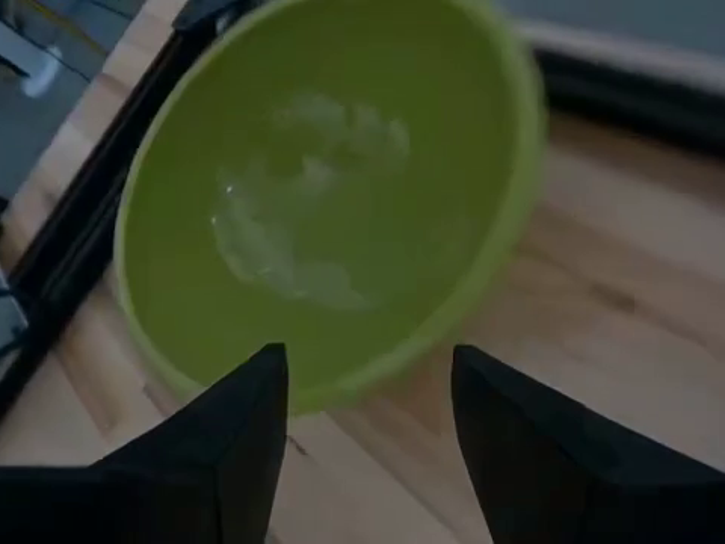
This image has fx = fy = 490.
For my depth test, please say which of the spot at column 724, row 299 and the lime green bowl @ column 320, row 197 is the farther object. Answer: The lime green bowl @ column 320, row 197.
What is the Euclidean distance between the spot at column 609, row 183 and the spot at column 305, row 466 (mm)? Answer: 182mm.
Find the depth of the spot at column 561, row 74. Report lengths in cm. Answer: 22.1cm.
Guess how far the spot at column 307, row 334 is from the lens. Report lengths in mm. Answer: 224mm.
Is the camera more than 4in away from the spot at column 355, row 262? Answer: Yep.
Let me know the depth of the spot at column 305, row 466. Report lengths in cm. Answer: 23.1cm.
